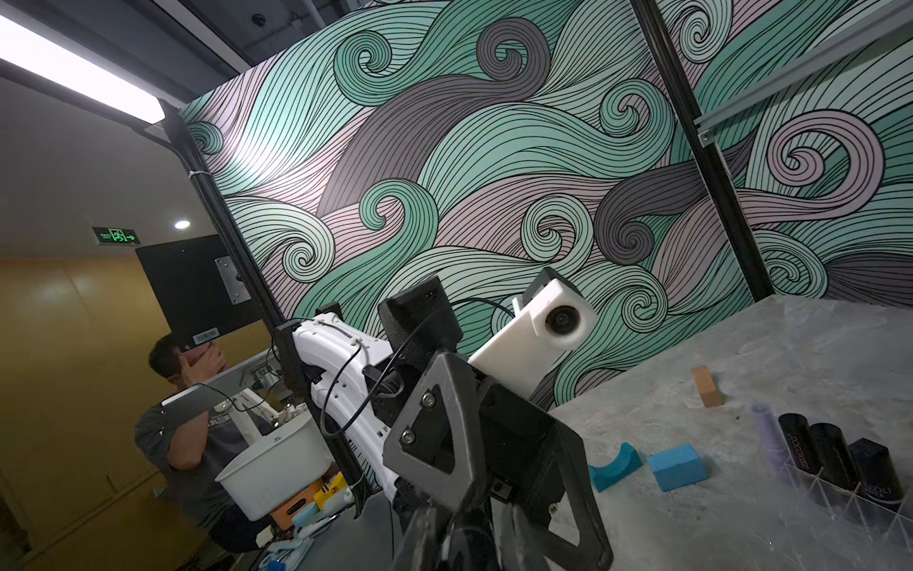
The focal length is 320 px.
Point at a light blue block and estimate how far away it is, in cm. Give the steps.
Location: (676, 467)
Opposite edges: (654, 475), (700, 460)
Apparent size = √((700 - 654)² + (475 - 460)²) = 48 px
True size ≈ 5.3 cm
Depth = focal length · true size / apparent size = 320 · 5.3 / 48 = 35.3 cm
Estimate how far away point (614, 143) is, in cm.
70.4
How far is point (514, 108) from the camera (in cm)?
68.4
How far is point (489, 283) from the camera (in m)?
0.724
